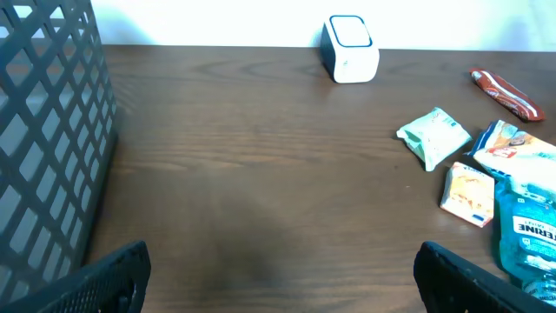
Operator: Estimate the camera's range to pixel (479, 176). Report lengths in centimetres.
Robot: 36.0 centimetres
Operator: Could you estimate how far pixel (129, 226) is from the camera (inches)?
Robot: 11.8 inches
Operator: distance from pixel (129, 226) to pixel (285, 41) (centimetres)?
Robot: 46.8 centimetres
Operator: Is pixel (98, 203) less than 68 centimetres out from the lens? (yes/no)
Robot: yes
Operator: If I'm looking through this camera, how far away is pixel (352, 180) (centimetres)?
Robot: 37.6 centimetres
